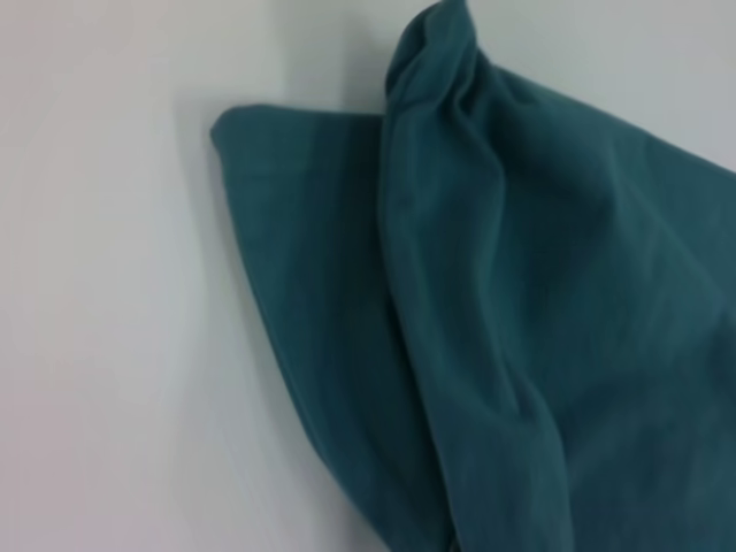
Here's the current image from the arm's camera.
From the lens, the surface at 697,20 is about 38.9 centimeters away.
